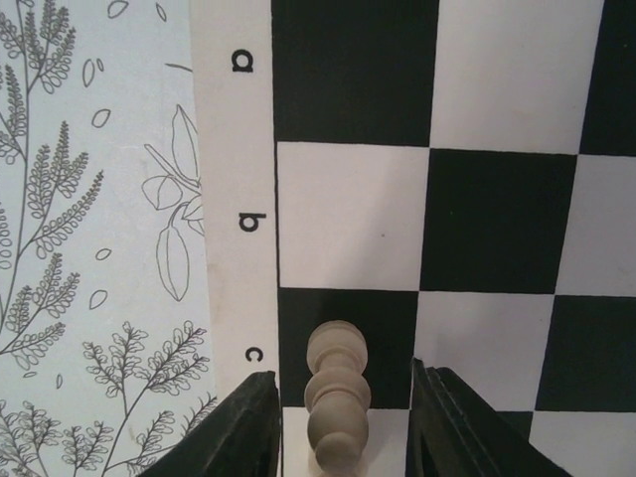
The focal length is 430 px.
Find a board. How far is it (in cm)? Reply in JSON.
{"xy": [483, 176], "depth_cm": 10.5}
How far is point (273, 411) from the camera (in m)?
0.088
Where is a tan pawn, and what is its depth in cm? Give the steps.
Pixel: (337, 393)
Endpoints: (304, 398), (370, 398)
Size in pixels = 370 - 304 = 66 px
Physical size ≈ 1.5 cm
Distance = focal length * physical size / size in pixels = 430 * 1.5 / 66 = 9.8 cm
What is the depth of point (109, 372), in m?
0.120
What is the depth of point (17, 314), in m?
0.114
